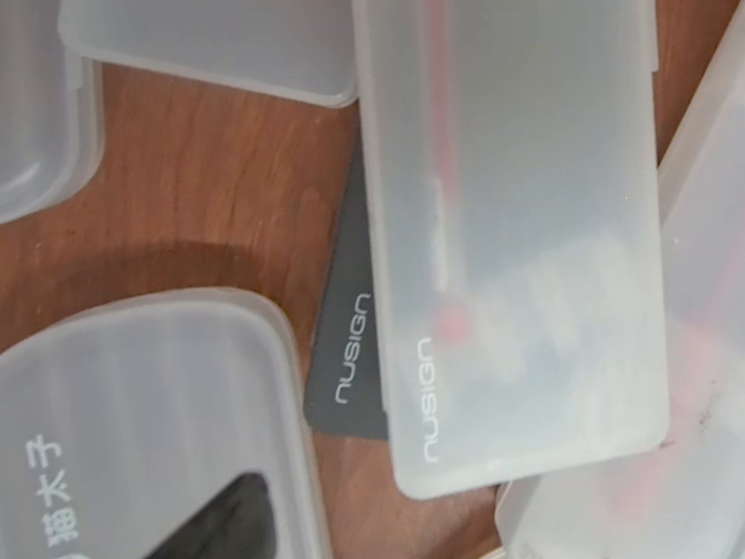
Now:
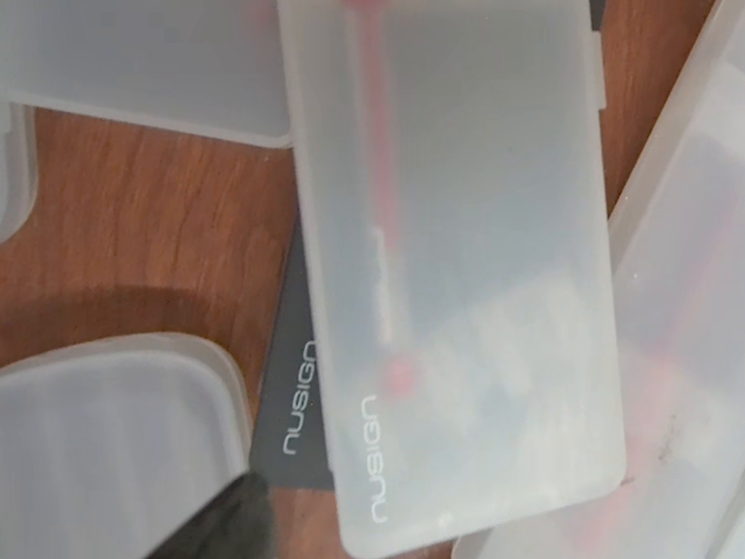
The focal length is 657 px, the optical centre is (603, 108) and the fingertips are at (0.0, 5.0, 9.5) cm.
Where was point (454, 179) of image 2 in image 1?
[506, 136]
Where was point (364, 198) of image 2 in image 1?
[425, 150]
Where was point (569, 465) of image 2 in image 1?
[614, 418]
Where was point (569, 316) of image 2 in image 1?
[617, 273]
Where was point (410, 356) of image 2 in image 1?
[464, 305]
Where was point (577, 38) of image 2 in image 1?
[632, 2]
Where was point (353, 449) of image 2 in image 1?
[408, 389]
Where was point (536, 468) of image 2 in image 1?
[581, 420]
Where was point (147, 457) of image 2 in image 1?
[205, 403]
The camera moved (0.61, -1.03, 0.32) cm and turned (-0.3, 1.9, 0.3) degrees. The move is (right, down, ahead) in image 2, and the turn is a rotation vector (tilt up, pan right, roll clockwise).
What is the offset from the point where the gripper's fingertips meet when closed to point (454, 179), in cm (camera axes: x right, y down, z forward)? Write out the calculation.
In image 1: (506, 136)
Lens distortion: small
Corrected for the turn = (506, 136) rotated by (0.3, -1.9, -0.3) degrees = (484, 133)
Shift in y = 133 - 179 = -46 px
Pixels from centre = 133 - 108 = 25 px
Depth = (focal length * move down - pixels from centre * move ahead) / shift = (657 * (-1.03) - 25 * 0.32) / (-46) = (-676.71 - 8) / (-46) = -684.71 / (-46) = 14.9 cm
Right of the camera = (x - centre x) * depth / focal length = (454 - 603) * 14.9 / 657 = -3.4 cm
Down from the camera = (y - centre y) * depth / focal length = (179 - 108) * 14.9 / 657 = 1.6 cm
From the fingertips = (right, down, depth) - fingertips = (-3.4, 1.6, 14.9) - (0.0, 5.0, 9.5) = (-3.4, -3.4, 5.4) cm
Between the fingers? no
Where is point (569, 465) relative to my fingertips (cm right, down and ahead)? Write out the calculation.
In image 1: (614, 418)
Lens distortion: small
Corrected for the turn = (614, 418) rotated by (0.3, -1.9, -0.3) degrees = (594, 414)
Shift in y = 414 - 465 = -51 px
Pixels from centre = 414 - 108 = 306 px
Depth = (focal length * move down - pixels from centre * move ahead) / shift = (657 * (-1.03) - 306 * 0.32) / (-51) = (-676.71 - 97.92) / (-51) = -774.63 / (-51) = 15.2 cm
Right of the camera ≈ -0.8 cm
Down from the camera ≈ 7.7 cm
From the fingertips = (right, down, depth) - fingertips = (-0.8, 7.7, 15.2) - (0.0, 5.0, 9.5) = (-0.8, 2.7, 5.7) cm
Between the fingers? no
